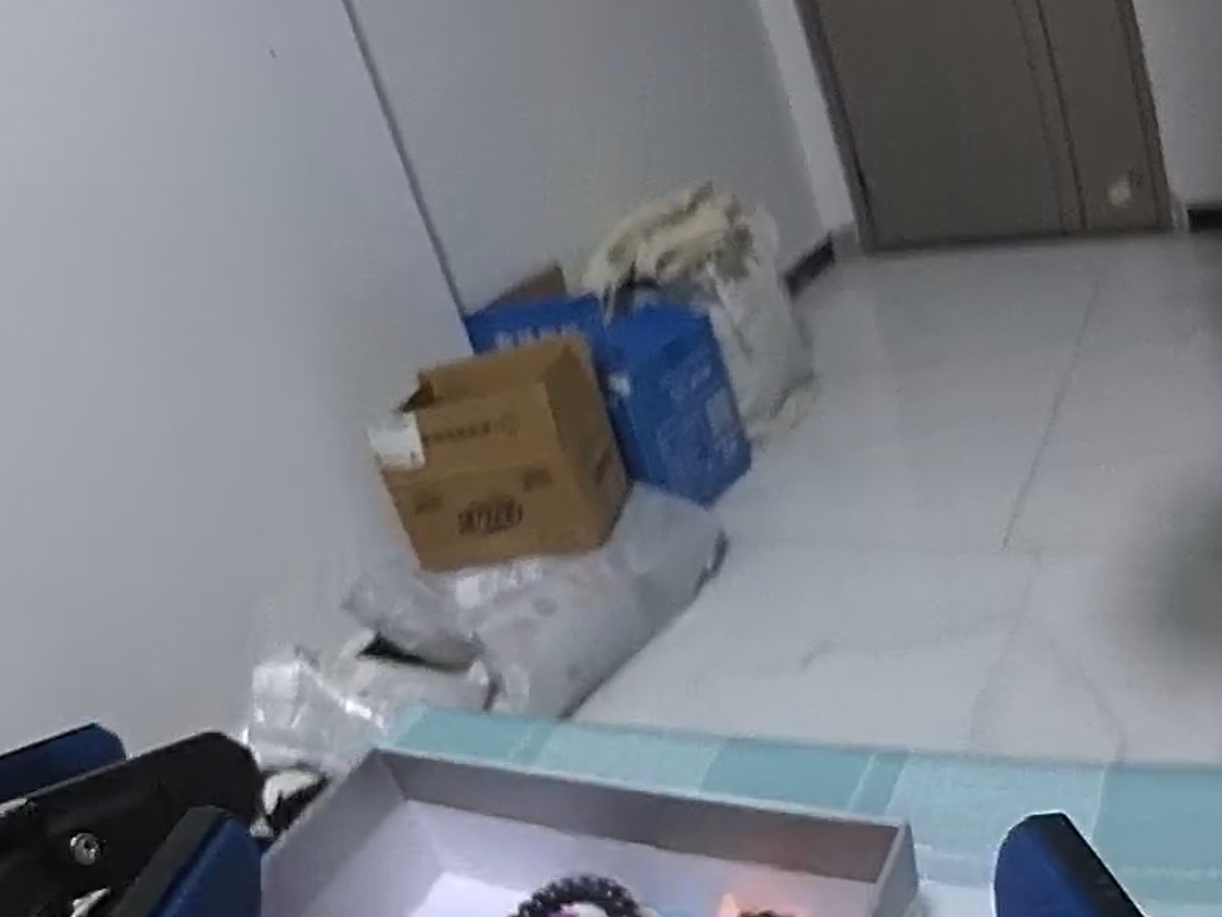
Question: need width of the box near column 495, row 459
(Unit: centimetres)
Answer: 29.0

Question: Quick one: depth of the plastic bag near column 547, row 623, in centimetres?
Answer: 109.6

